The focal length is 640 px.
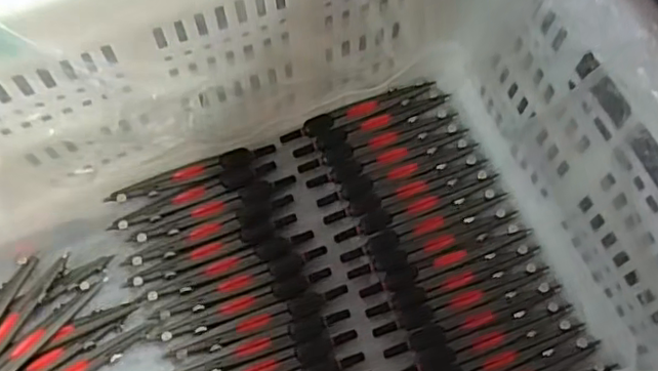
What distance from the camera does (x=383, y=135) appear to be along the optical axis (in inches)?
19.72

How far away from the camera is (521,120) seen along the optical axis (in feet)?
1.451

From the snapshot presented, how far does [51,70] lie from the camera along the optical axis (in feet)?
1.153

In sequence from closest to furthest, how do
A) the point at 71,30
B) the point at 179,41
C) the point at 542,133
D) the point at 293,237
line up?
1. the point at 71,30
2. the point at 179,41
3. the point at 542,133
4. the point at 293,237

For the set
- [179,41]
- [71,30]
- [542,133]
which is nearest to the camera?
[71,30]

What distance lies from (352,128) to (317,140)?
0.029 meters

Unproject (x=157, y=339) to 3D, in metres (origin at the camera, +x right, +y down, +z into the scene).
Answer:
(-0.117, 0.105, 0.438)

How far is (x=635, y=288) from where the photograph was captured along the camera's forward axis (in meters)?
0.393

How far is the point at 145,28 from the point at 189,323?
7.92 inches

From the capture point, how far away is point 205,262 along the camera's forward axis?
464mm

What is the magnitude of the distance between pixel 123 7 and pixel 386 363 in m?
0.280

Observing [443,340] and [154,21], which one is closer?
[154,21]

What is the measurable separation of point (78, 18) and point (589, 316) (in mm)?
373

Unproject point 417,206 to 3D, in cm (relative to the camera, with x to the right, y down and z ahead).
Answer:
(6.6, 1.6, 47.8)

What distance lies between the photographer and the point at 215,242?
47.1 cm

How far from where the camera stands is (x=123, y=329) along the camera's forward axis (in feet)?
1.452

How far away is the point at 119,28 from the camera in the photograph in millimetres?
344

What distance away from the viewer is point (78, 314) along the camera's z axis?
0.446 meters

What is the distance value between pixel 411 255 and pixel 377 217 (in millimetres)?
37

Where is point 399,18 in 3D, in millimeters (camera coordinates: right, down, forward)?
(49, -116, 449)

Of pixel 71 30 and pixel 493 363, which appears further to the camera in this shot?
pixel 493 363

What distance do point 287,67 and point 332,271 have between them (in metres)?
0.148
